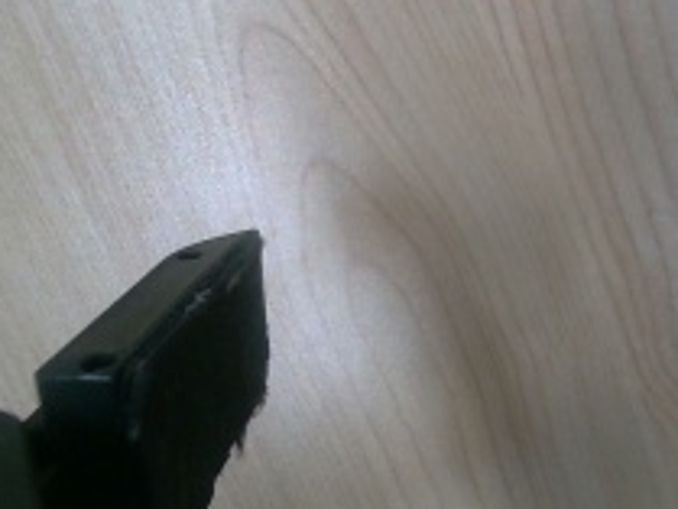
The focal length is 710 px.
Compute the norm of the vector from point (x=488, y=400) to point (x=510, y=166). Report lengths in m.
Roughly 0.050 meters in a straight line.
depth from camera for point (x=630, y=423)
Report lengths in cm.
It's roughly 14.4 centimeters from the lens.
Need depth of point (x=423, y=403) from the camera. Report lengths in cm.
Maybe 15.1 centimeters.
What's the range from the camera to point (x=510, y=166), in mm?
That's 140 millimeters.
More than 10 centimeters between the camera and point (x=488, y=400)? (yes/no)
Yes.
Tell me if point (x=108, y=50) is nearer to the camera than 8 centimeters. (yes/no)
No.
